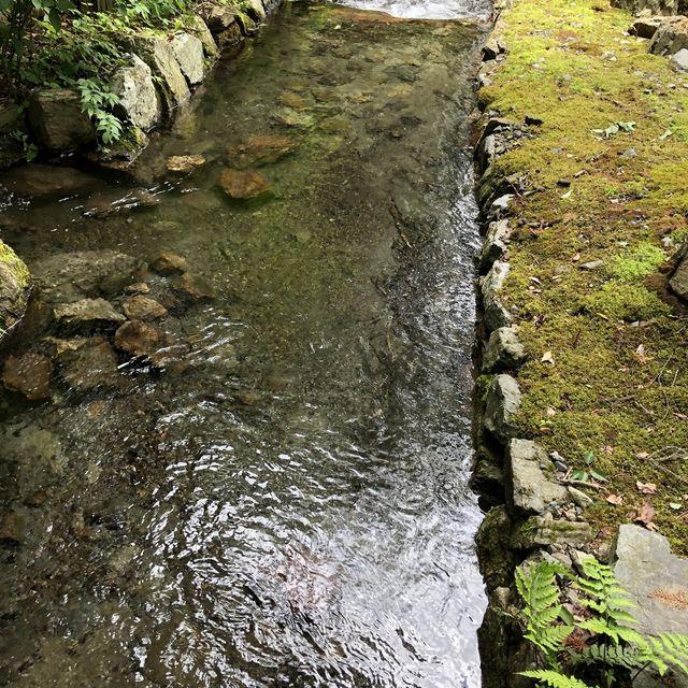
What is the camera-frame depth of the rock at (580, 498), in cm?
370.3
